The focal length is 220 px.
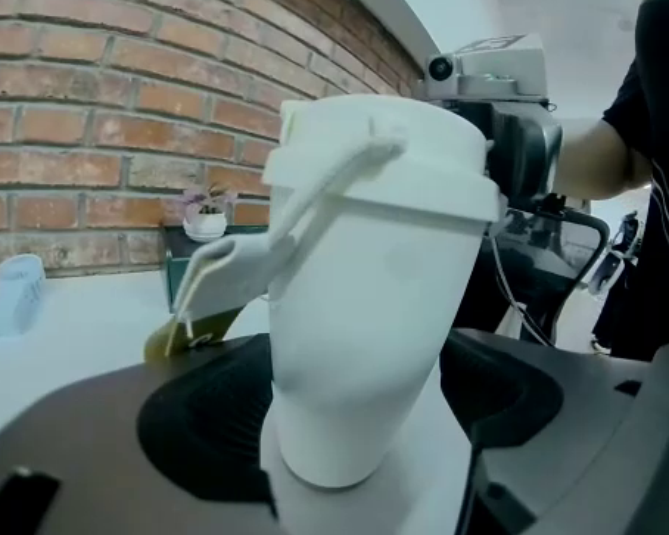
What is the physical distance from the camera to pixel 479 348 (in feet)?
0.20

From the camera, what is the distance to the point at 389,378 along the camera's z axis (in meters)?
0.07

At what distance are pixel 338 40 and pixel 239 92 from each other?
0.30m

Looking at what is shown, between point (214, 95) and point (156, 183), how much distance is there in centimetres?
17.1

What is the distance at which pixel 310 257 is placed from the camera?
0.05 m

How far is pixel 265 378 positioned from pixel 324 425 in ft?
0.09

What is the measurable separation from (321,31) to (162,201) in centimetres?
48.6

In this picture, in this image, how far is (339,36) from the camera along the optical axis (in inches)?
14.20

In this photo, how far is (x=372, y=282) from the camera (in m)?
0.05

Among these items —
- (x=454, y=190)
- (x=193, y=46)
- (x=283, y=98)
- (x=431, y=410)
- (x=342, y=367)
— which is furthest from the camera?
(x=283, y=98)

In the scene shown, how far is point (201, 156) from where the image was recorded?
311 millimetres

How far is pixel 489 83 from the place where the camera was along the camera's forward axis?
88 millimetres

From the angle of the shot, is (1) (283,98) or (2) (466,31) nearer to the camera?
(1) (283,98)

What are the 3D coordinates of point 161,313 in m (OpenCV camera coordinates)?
(-0.210, 0.062, 0.241)

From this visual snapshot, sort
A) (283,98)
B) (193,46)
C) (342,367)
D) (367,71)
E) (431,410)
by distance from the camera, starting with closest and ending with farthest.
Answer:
(342,367)
(431,410)
(193,46)
(283,98)
(367,71)

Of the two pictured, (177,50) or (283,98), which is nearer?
(177,50)

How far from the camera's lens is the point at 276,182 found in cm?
5.1

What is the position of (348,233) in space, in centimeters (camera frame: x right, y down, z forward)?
(0.3, -0.7, 4.7)

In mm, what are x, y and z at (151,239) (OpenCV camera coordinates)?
(-295, -34, 305)

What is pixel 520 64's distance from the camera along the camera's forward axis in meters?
0.07

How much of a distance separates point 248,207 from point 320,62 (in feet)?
1.19

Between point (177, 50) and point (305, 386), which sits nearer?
point (305, 386)

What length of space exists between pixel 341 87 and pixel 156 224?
1.622 feet
